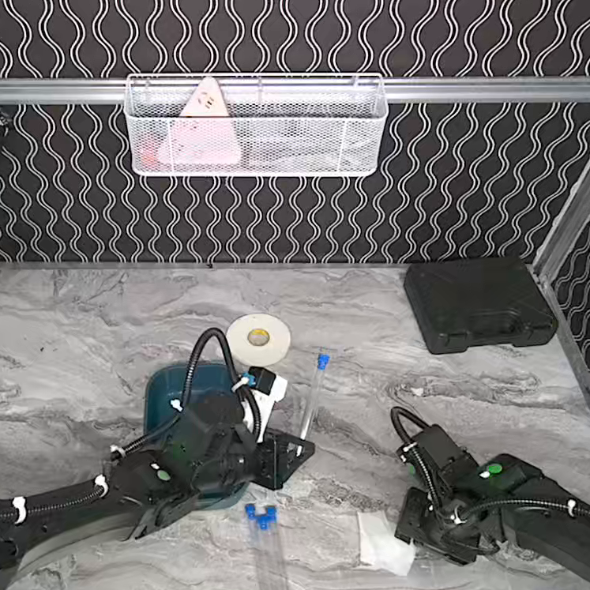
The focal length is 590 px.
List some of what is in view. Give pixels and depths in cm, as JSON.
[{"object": "white wipe cloth", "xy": [377, 546], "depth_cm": 84.9}, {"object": "teal plastic tray", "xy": [165, 384], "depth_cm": 98.6}, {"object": "black plastic case", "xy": [461, 303], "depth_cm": 109.8}, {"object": "white tape roll", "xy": [254, 340], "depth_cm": 110.9}]
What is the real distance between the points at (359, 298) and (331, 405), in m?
0.258
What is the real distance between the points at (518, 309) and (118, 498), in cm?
83.3
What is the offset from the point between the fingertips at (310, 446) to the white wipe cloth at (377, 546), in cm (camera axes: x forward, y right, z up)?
4.1, 10.2, -15.2
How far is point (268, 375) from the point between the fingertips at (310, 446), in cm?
12.9
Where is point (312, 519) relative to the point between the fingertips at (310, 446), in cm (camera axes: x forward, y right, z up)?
9.3, 1.5, -13.0
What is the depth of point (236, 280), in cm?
121.3
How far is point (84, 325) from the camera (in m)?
1.139
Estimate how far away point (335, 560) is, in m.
0.859
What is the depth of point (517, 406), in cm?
102.7
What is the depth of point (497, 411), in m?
1.019
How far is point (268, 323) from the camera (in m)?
1.130
